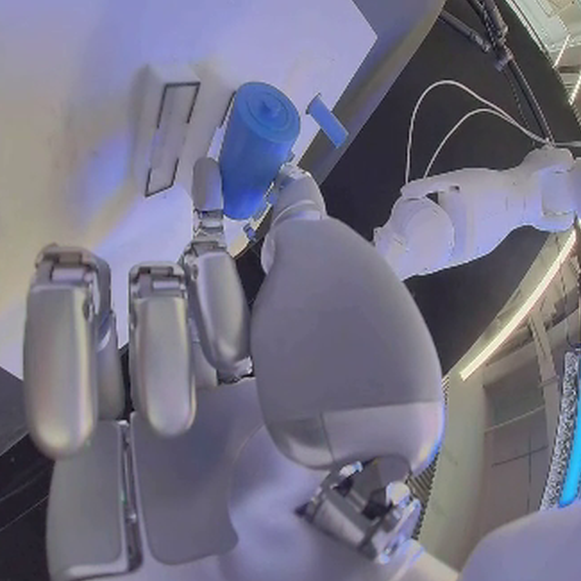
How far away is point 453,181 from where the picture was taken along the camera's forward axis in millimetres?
277

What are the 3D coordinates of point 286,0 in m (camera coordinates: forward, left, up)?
(0.089, -0.003, 0.121)

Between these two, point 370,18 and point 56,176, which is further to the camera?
point 370,18

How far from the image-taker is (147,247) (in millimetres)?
164

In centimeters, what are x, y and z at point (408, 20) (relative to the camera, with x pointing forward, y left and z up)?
(24.8, -19.6, 31.1)

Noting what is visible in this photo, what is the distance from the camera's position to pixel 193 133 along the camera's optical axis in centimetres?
9.8

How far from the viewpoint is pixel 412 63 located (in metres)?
0.483

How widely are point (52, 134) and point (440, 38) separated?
776 mm

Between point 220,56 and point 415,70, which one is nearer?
point 220,56

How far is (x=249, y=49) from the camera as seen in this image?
0.099 m

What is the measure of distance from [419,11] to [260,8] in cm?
37.7

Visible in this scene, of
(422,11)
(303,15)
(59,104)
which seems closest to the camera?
(59,104)

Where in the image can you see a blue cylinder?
[261,140]

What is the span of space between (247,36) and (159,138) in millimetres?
63

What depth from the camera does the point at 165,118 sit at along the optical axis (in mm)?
79

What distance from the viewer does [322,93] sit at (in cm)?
21.5

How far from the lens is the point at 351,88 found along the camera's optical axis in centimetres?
27.9

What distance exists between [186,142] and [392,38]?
344mm
